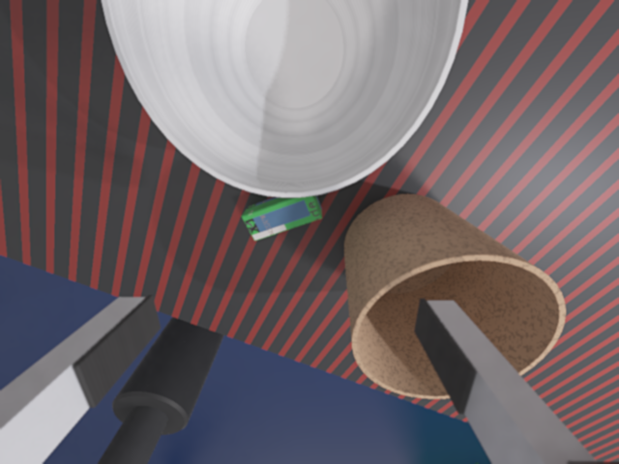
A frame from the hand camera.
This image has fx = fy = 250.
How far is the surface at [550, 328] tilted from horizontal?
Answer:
Approx. 87°
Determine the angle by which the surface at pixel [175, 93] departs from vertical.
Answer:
Approx. 27°
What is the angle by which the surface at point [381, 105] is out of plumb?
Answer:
Approx. 43°
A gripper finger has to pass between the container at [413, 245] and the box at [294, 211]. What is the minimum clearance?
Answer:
Approx. 3 cm
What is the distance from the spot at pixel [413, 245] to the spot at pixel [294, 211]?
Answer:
Approx. 8 cm
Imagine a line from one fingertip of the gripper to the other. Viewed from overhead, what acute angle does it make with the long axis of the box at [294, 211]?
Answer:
Approx. 21°
